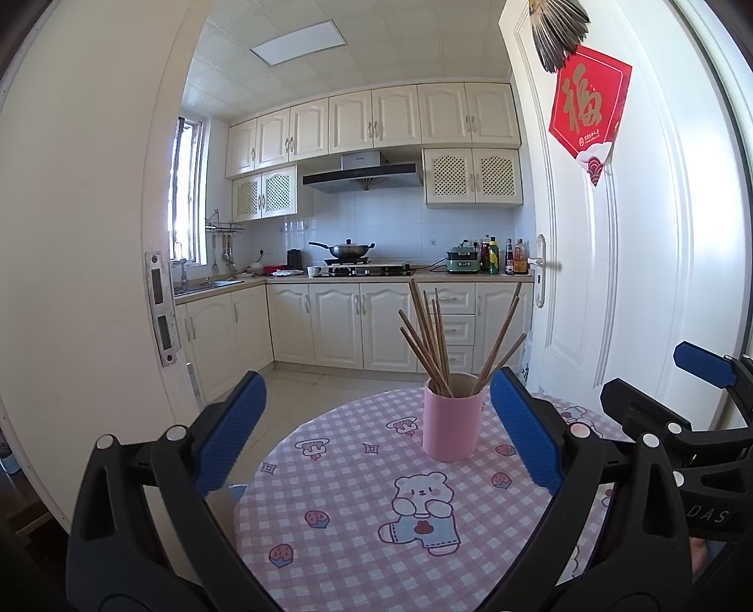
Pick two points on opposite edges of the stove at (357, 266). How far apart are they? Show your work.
Actual size ≈ 69.8 cm
Endpoints: (322, 267), (410, 266)
Apparent size = √((410 - 322)² + (267 - 266)²) = 88 px
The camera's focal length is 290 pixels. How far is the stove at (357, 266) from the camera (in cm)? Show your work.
Distance from the camera = focal length · actual size / apparent size = 290 · 69.8 / 88 = 230.0 cm
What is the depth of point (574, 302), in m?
0.69
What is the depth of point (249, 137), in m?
2.28
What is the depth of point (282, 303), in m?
2.24
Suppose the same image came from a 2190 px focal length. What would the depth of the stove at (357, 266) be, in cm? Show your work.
Distance from the camera = focal length · actual size / apparent size = 2190 · 69.8 / 88 = 1737.1 cm
